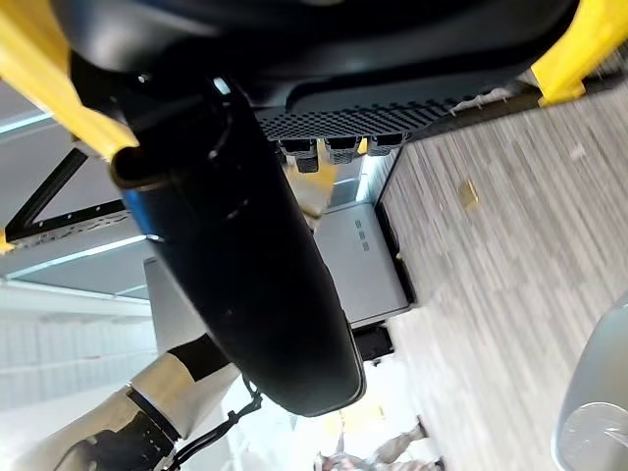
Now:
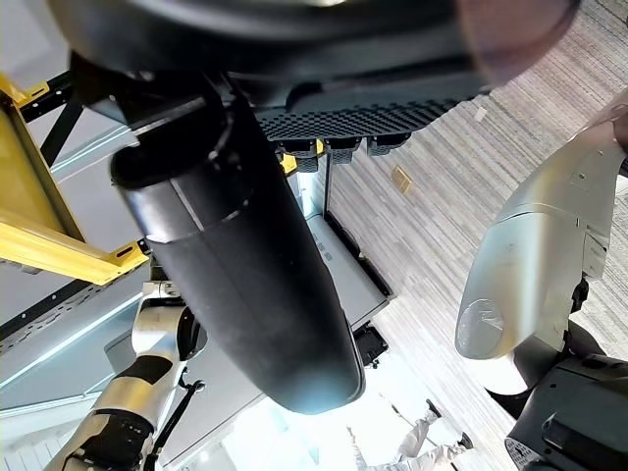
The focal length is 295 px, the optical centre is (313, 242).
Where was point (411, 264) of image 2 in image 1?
[446, 280]
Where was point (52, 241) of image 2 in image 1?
hidden
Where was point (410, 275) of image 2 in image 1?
[442, 290]
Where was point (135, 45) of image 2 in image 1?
on the gripper
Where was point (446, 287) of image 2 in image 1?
[475, 314]
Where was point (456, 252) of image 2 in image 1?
[498, 284]
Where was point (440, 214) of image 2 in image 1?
[495, 240]
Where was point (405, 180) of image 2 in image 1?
[472, 195]
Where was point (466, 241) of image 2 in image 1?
[513, 277]
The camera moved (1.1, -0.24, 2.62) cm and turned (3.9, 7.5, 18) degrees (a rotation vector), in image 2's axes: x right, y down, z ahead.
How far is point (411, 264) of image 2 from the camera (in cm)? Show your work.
In image 1: (446, 280)
Lens distortion: small
Without the rotation = (446, 280) rotated by (-3.9, -7.5, -18) degrees = (411, 262)
Shift in y = 262 - 264 = -2 px, too small to triangulate
Depth by eye ≈ 179.0 cm
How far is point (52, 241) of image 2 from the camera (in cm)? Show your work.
In image 1: hidden, so can't triangulate
Depth by eye ≈ 41.7 cm
